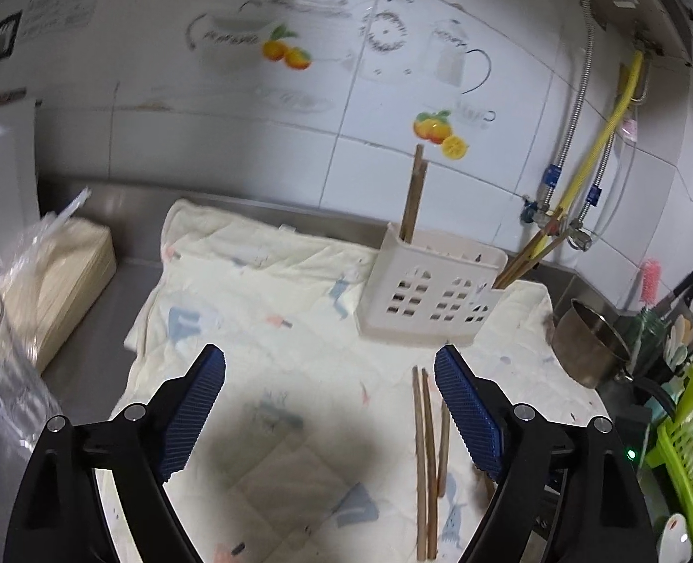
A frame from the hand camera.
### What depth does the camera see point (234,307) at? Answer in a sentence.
From the lens, point (234,307) is about 366 millimetres away.

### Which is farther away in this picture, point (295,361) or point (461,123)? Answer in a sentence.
Measured from the camera, the farther of point (295,361) and point (461,123) is point (461,123).

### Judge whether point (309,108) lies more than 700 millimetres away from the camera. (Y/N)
N

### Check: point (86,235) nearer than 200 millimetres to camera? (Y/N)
N

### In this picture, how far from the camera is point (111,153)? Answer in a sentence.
The estimated depth of point (111,153) from the camera is 320 millimetres.

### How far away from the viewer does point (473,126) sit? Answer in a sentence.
Point (473,126) appears at a camera distance of 402 millimetres.

